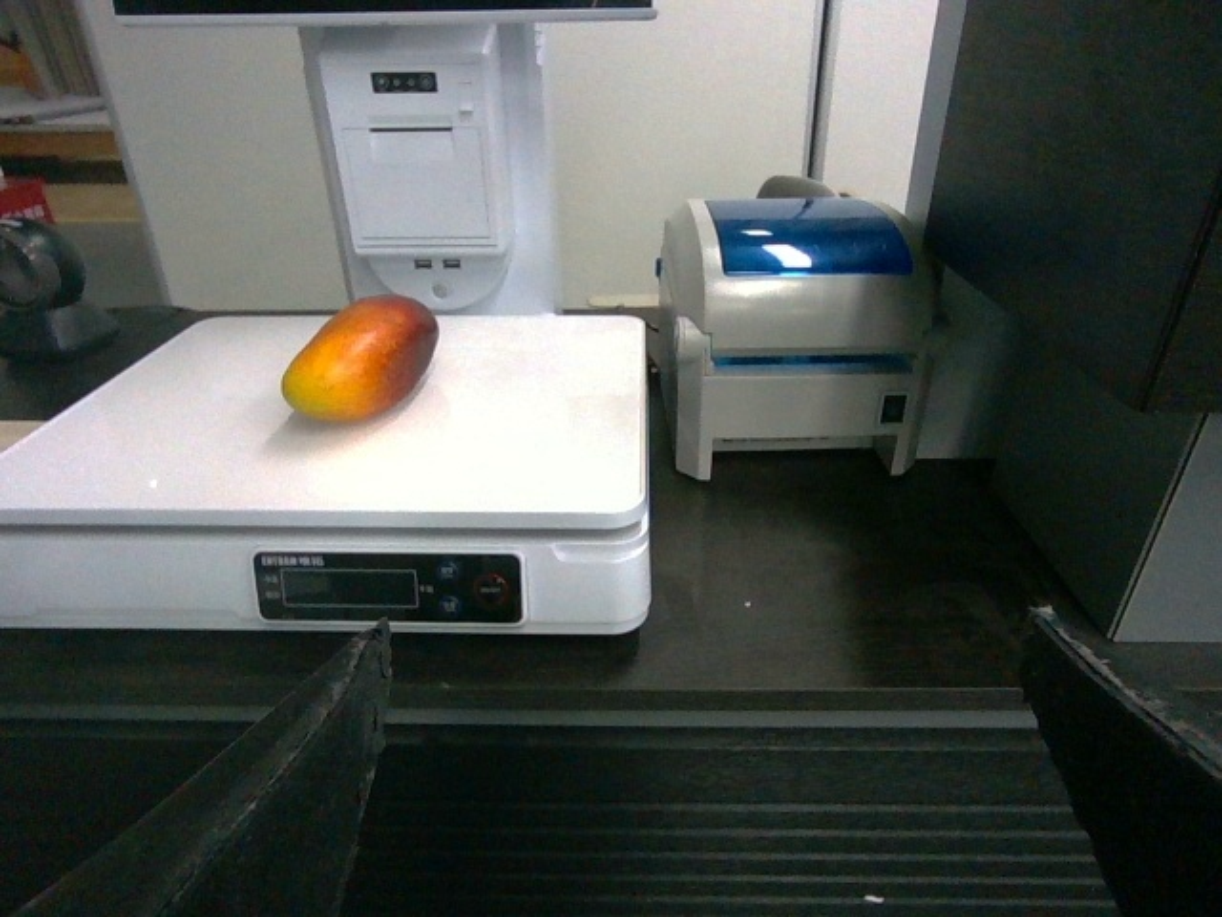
> To grasp the dark red mango, what opening width is needed in centimeters? Leave out the unit.
6
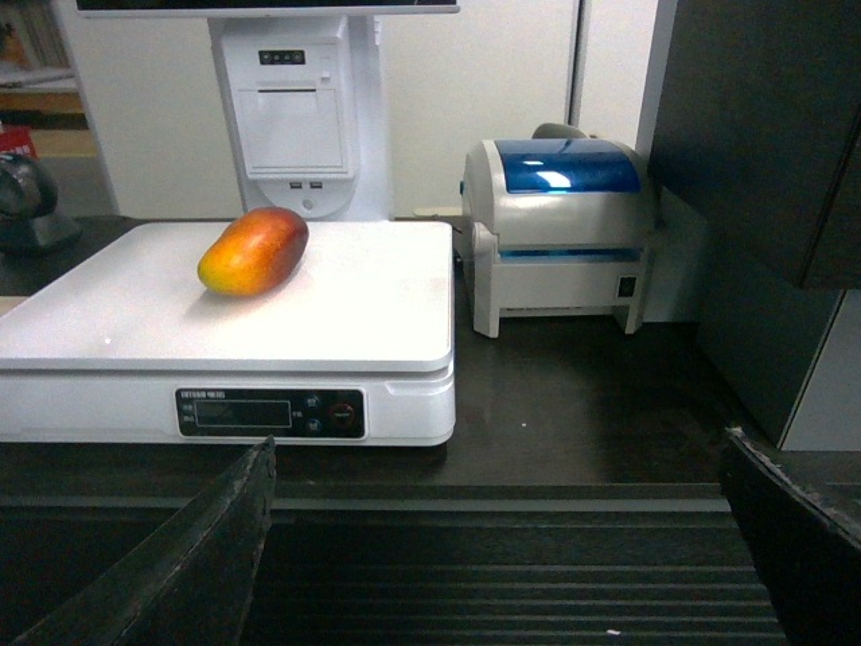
> To grasp the mango, what opening width is needed in centimeters? Leave out the unit.
6
